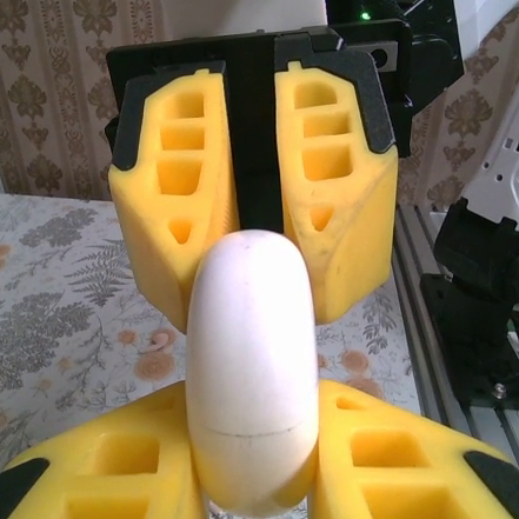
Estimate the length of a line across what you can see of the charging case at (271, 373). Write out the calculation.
Physical size ≈ 1.9 cm
Edge pixels: (186, 373), (318, 373)
Apparent size = 318 - 186 = 132 px
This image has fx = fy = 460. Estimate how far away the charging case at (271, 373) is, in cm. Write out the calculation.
Depth = focal length * physical size / apparent size = 460 * 1.9 / 132 = 6.6 cm
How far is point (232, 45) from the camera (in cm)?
13.3
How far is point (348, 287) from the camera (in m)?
0.094
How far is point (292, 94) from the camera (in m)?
0.113
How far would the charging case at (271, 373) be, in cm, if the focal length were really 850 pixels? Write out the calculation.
Depth = focal length * physical size / apparent size = 850 * 1.9 / 132 = 12.2 cm
